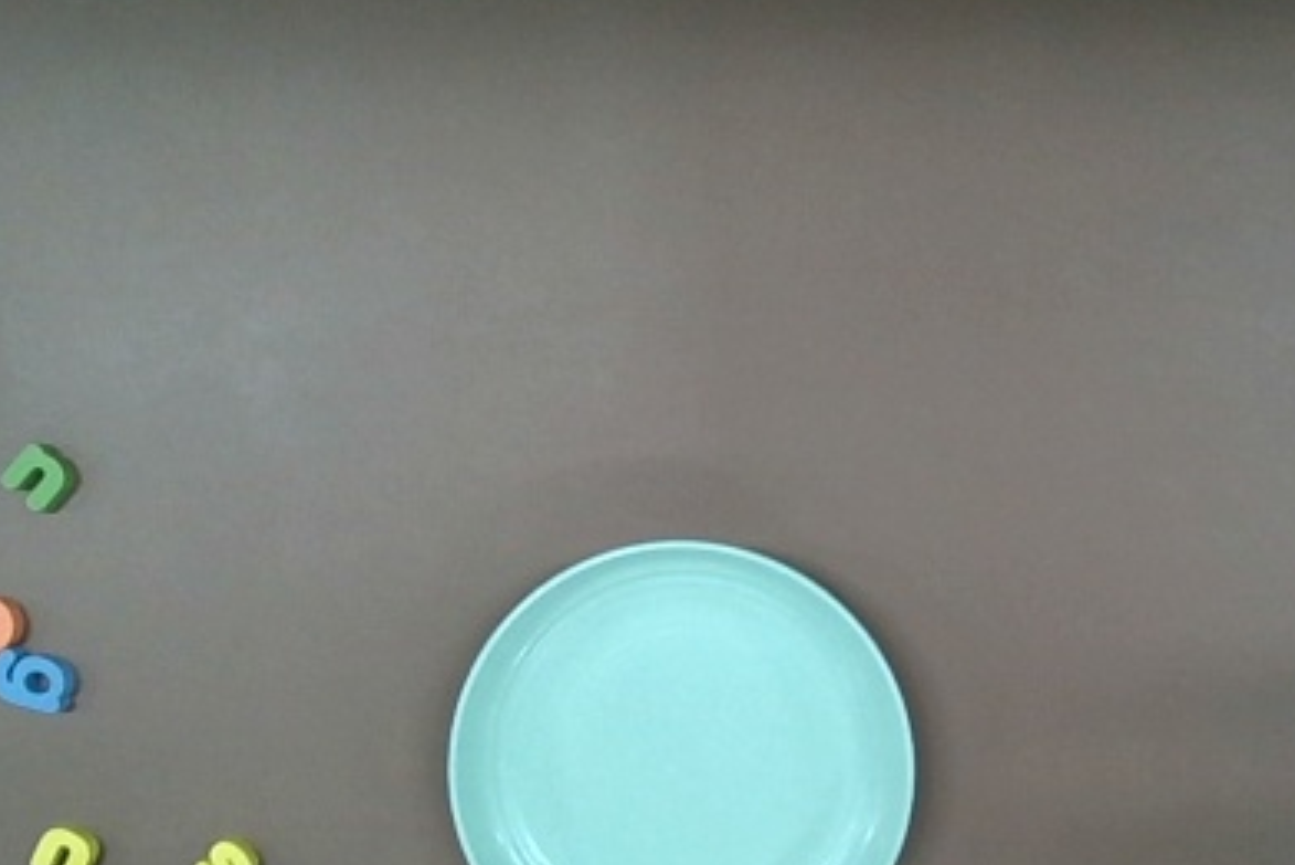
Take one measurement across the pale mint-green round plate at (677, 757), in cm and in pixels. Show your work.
Physical size ≈ 19.7 cm
Edges: (452, 770), (912, 770)
Size in pixels = 912 - 452 = 460 px
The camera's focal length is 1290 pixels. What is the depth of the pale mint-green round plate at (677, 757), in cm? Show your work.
Distance = focal length * physical size / size in pixels = 1290 * 19.7 / 460 = 55.2 cm
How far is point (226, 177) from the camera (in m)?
0.557
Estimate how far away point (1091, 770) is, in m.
0.572
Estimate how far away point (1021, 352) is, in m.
0.562
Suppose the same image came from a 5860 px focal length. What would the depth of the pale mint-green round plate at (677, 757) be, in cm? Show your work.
Distance = focal length * physical size / size in pixels = 5860 * 19.7 / 460 = 251.0 cm
